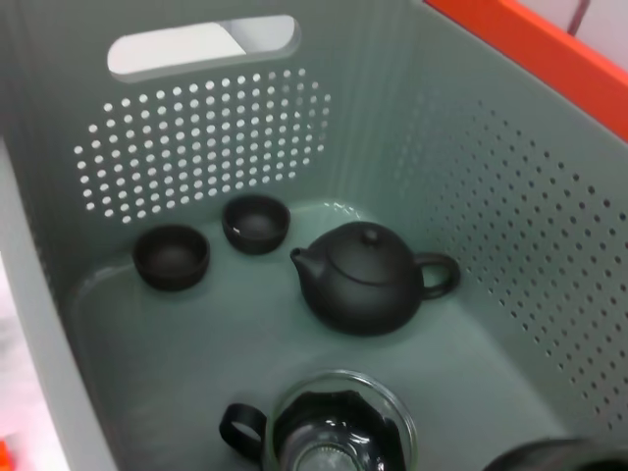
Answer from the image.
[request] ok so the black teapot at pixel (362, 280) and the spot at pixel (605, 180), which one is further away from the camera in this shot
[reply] The black teapot at pixel (362, 280)
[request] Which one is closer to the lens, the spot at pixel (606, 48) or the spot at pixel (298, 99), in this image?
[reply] The spot at pixel (606, 48)
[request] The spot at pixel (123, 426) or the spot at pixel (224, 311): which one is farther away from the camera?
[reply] The spot at pixel (224, 311)
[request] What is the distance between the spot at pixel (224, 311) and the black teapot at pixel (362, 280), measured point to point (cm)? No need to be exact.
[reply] 10cm
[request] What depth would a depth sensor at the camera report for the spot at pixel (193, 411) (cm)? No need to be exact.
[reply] 34cm
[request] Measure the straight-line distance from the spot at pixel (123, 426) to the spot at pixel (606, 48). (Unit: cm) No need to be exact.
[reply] 34cm
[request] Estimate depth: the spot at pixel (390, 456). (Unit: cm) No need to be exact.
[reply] 32cm
